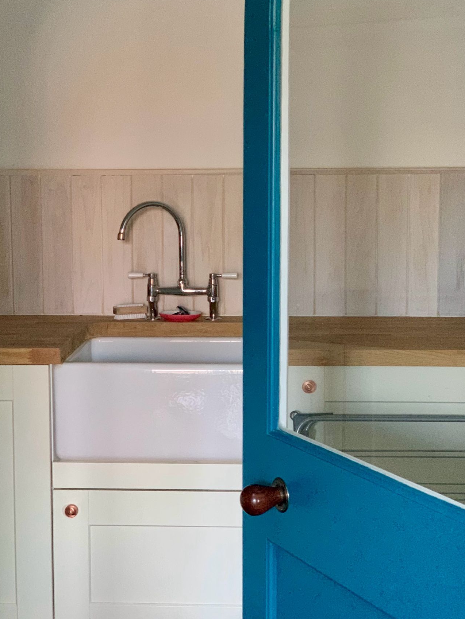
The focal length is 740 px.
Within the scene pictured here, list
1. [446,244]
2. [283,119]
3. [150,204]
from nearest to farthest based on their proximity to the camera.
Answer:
[446,244]
[283,119]
[150,204]

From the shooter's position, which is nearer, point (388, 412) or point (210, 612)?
point (388, 412)

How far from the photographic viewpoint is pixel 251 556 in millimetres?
1055

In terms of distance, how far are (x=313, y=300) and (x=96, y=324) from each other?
54.6 inches

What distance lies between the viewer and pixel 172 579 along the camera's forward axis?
1780 millimetres

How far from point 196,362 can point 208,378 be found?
399mm

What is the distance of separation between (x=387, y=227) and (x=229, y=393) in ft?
3.18

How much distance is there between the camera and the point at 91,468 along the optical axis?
1760 millimetres

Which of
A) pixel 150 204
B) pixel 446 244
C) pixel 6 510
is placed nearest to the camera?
pixel 446 244

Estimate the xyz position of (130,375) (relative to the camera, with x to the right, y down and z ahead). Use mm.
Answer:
(-246, 160, 1774)

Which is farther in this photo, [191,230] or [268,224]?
[191,230]

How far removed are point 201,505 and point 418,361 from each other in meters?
1.01

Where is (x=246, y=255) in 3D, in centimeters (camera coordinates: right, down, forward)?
(2, -8, 103)

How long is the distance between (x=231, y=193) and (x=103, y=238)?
440 mm

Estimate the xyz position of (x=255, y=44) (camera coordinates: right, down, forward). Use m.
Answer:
(0.03, -0.36, 0.99)

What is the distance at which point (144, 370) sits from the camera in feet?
5.82

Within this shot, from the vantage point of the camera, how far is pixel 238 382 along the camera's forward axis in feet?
5.81

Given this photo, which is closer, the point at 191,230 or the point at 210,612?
the point at 210,612

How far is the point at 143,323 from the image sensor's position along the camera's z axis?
7.31 ft

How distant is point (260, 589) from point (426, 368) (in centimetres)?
41

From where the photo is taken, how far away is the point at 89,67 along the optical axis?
2.32m

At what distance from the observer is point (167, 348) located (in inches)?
87.8

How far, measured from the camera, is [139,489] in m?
1.77
